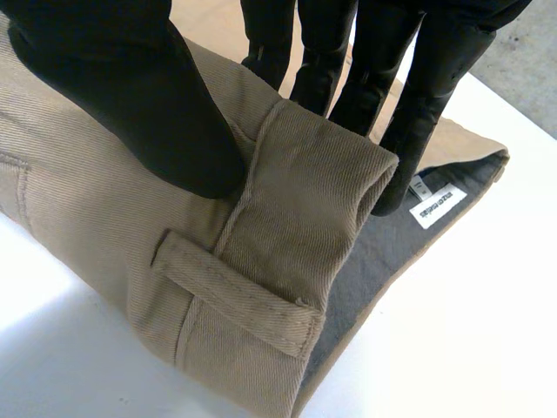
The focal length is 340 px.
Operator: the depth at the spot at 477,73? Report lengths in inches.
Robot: roughly 24.1 inches
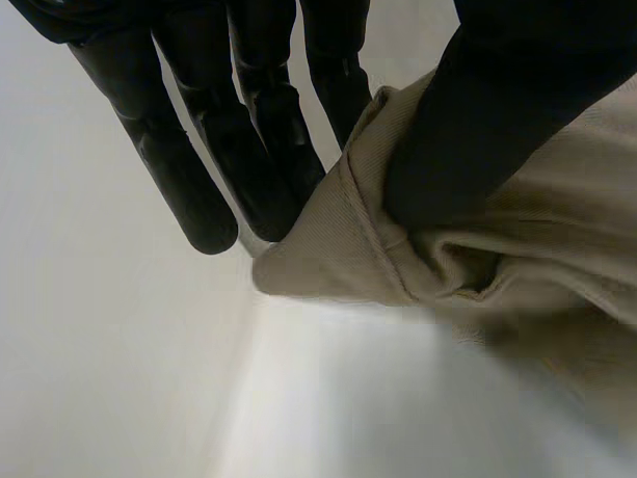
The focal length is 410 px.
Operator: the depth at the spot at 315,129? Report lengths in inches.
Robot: roughly 24.2 inches
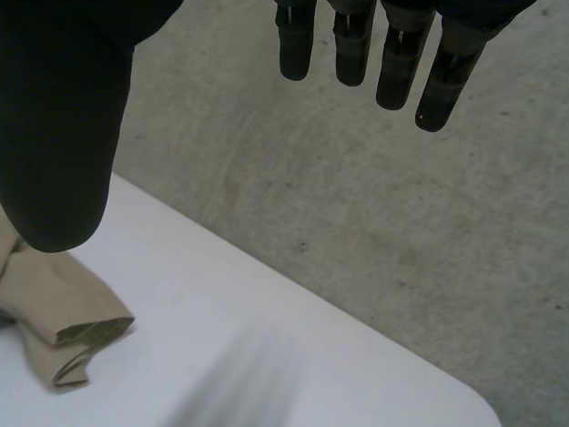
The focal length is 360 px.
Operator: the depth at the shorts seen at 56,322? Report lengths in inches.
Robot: roughly 12.6 inches
